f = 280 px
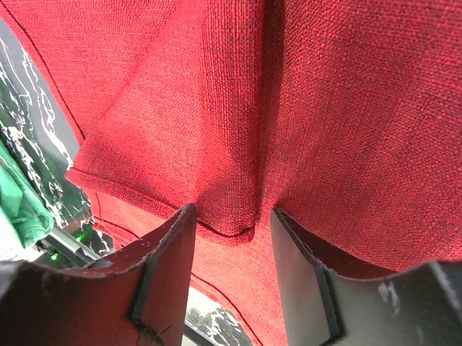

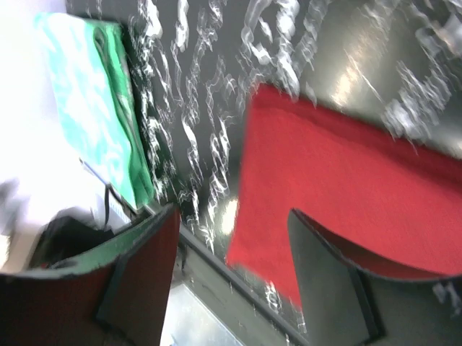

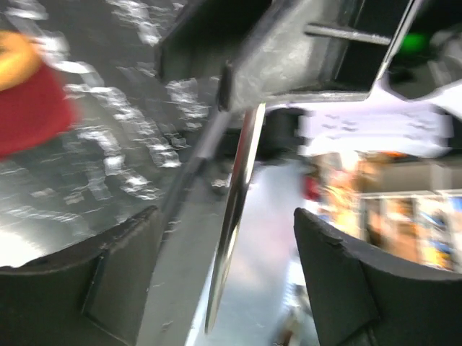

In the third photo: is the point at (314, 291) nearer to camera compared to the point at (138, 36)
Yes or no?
Yes

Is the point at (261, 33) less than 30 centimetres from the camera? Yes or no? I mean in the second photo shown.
Yes

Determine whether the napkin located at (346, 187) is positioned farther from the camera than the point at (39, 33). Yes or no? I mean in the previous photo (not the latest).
No

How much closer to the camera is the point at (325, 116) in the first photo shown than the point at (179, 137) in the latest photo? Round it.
32 centimetres

